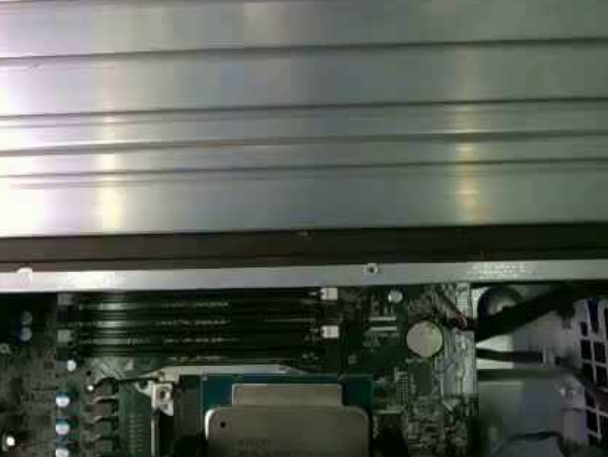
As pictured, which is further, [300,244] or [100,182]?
[100,182]

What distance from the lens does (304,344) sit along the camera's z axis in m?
0.335

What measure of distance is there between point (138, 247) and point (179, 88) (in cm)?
21.2

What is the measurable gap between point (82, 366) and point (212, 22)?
23.3 cm

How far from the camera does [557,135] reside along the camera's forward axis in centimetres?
38.8

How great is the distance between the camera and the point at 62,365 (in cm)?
32.6

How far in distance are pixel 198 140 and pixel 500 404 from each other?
244 millimetres

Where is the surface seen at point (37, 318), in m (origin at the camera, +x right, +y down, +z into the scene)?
(-0.156, 0.053, 0.327)

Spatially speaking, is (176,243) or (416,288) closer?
(176,243)

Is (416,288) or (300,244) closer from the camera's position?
(300,244)

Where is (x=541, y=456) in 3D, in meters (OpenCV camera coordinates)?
(0.136, 0.132, 0.355)

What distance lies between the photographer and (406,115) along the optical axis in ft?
1.256

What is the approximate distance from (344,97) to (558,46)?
0.143 metres

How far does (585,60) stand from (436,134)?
108mm

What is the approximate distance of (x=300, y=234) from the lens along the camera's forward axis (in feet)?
0.642

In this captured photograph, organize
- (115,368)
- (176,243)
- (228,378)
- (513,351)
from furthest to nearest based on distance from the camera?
1. (513,351)
2. (115,368)
3. (176,243)
4. (228,378)

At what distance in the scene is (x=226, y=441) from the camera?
150mm

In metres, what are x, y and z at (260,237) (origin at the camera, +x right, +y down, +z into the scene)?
(-0.015, 0.003, 0.194)

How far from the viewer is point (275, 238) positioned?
19.4cm

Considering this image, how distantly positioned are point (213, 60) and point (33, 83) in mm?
122

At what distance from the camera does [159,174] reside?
37.0cm

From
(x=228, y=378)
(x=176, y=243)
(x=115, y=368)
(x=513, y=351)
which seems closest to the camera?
(x=228, y=378)

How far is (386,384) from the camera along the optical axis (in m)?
0.339
